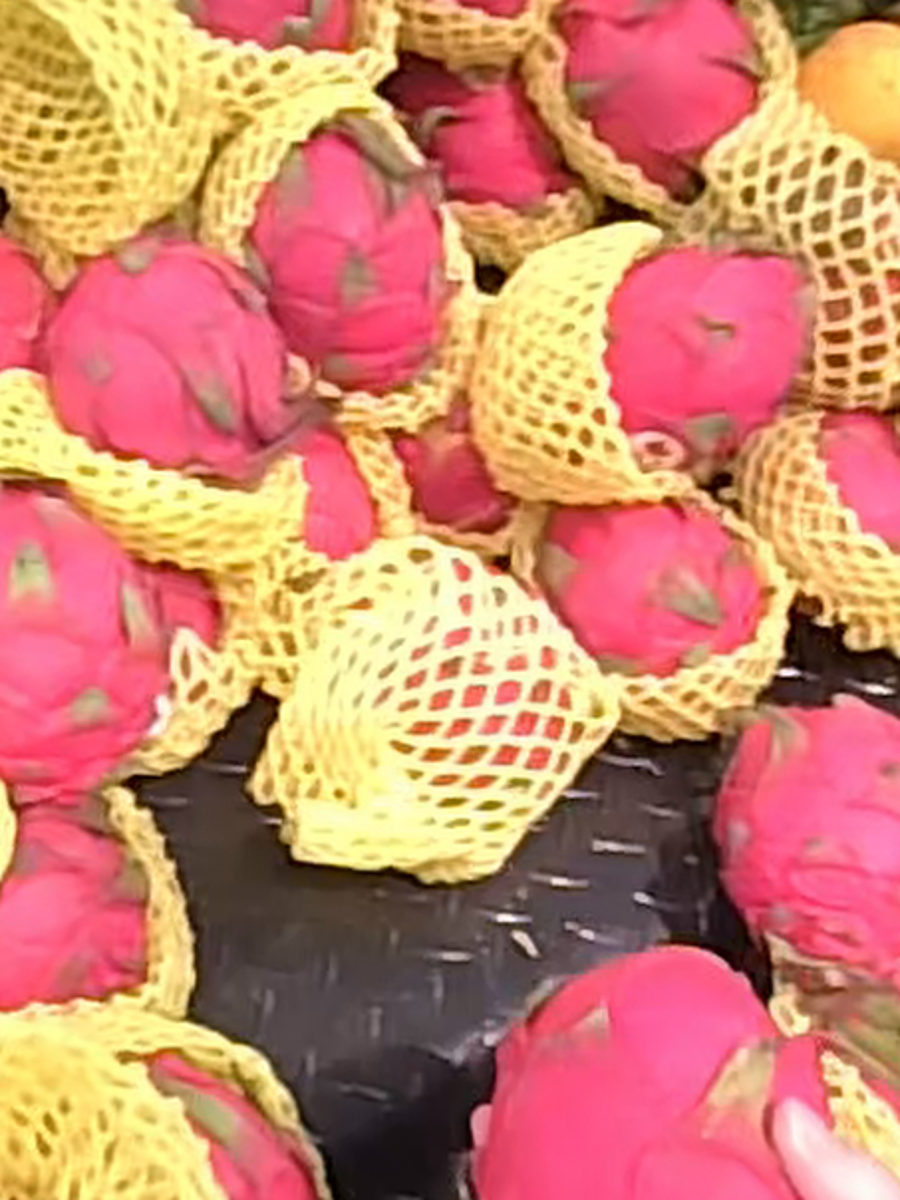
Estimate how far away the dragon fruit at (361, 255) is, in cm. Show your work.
Endpoints: (351, 116), (351, 392)
Physical size: about 10.9 cm
Apparent size = 392 - 116 = 276 px
Focal length: about 1530 px
Distance = focal length * physical size / apparent size = 1530 * 10.9 / 276 = 60.4 cm
